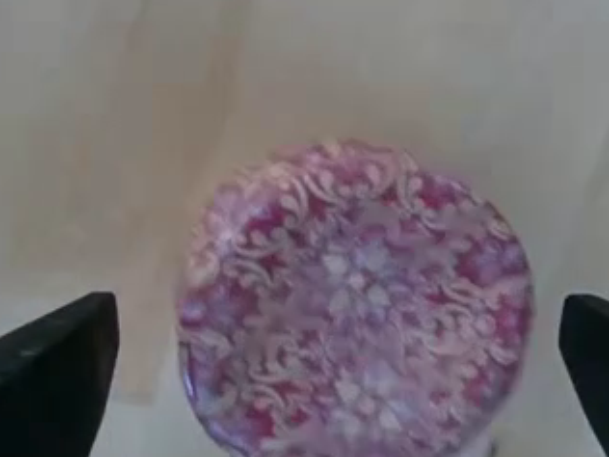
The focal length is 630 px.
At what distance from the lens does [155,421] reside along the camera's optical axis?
137 millimetres

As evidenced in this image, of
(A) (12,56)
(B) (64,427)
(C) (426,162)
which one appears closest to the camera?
(B) (64,427)

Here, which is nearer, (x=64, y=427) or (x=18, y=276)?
(x=64, y=427)

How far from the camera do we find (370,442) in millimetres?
97

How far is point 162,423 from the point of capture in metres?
0.14

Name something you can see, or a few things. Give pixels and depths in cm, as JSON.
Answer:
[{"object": "cup", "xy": [353, 311], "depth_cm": 9.2}]

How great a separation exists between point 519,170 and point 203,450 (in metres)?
0.09

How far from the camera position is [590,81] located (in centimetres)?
13.4

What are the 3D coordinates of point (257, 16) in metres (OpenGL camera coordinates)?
(-0.009, 0.040, -0.116)

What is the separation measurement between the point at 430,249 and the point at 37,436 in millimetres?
59

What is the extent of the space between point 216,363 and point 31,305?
5.4 cm

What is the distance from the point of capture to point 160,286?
0.418 ft

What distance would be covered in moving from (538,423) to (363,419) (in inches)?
3.23

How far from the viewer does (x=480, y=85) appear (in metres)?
0.13

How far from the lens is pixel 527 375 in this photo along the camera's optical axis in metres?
0.15

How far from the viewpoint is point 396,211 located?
90 mm

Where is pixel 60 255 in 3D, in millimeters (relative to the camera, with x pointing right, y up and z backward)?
(-48, -5, -122)
